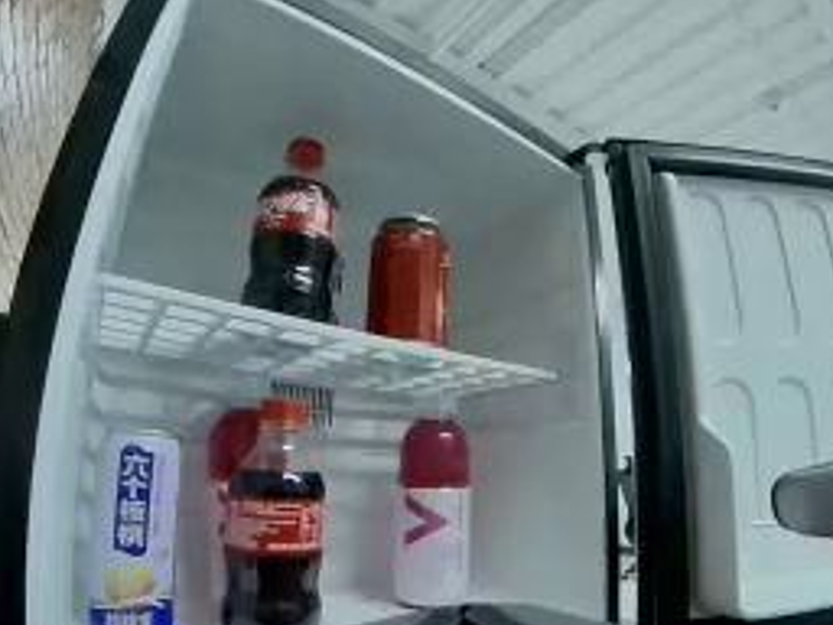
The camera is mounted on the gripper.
Width across the cola bottle near (297, 265), please.
Options: 2.8 cm | 5.6 cm

5.6 cm

Quick one: depth of the cola bottle near (297, 265)?
Options: 145.5 cm | 68.0 cm | 31.8 cm | 311.5 cm

31.8 cm

